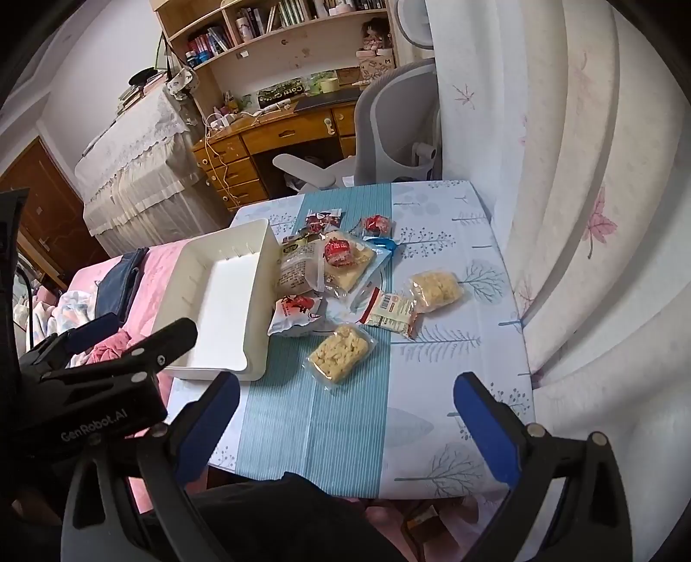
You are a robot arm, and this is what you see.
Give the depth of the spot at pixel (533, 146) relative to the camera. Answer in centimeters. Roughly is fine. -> The camera is 22cm from the spot at pixel (533, 146).
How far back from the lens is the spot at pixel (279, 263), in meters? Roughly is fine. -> I'd say 0.48m.
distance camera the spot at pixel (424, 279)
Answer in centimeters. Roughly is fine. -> Its depth is about 42cm.
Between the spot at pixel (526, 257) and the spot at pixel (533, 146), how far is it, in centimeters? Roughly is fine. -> It comes to 17cm.
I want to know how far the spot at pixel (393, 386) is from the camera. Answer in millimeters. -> I'd say 371mm.
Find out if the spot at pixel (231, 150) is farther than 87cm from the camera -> yes
